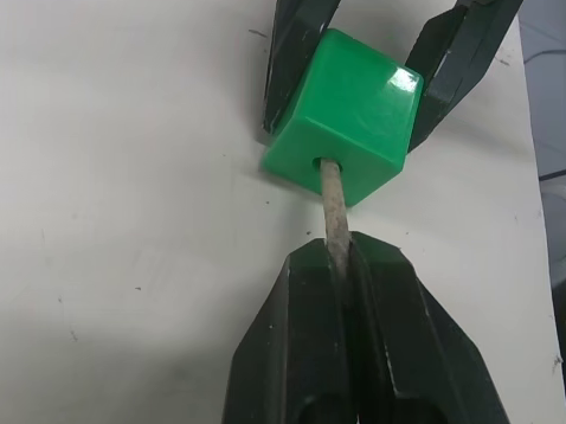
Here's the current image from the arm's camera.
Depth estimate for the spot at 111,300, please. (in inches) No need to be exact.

It's roughly 4 in from the lens.

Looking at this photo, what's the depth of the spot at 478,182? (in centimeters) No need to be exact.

15 cm.

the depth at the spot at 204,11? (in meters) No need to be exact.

0.14 m or so.

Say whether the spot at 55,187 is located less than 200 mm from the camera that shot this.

yes

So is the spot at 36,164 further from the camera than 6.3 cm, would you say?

yes

